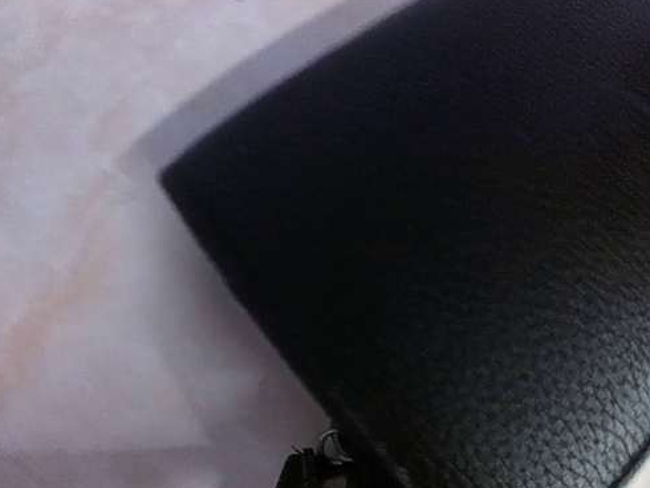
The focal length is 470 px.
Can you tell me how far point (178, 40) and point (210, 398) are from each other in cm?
8.2

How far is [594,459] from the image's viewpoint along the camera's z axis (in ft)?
0.243

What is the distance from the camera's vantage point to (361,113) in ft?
0.320

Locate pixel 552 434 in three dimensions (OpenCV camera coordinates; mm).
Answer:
(43, 36, 76)

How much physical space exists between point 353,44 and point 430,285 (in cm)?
6.0

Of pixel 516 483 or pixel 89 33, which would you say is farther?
pixel 89 33

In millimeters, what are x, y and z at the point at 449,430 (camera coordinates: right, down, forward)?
(22, 34, 78)

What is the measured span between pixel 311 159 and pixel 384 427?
5.2 cm

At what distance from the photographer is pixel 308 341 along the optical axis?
84 millimetres

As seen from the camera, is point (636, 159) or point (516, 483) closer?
point (516, 483)

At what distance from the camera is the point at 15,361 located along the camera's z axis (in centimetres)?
8.8

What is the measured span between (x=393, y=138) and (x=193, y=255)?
0.161ft

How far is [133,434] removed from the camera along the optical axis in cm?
9.3

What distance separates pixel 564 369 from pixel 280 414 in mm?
60

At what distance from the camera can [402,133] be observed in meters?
0.097

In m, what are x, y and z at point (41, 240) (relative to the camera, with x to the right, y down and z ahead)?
(-0.063, -0.001, 0.091)

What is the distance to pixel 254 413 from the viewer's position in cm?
9.8

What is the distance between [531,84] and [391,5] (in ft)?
0.132

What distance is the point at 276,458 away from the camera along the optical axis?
9.8cm

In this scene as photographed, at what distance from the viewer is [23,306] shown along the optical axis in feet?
0.294
